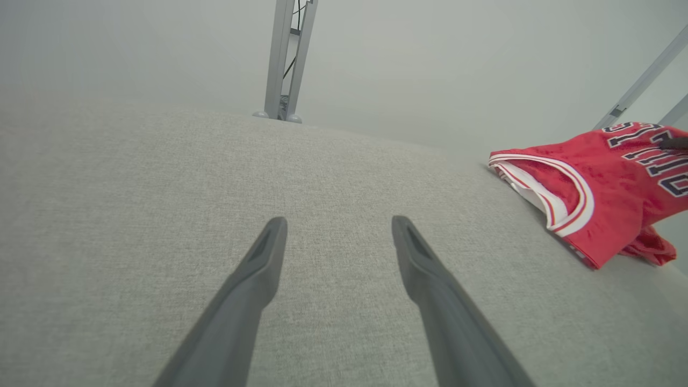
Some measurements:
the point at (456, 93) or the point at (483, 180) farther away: point at (456, 93)
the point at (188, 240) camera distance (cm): 16.0
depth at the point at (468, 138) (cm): 76.5
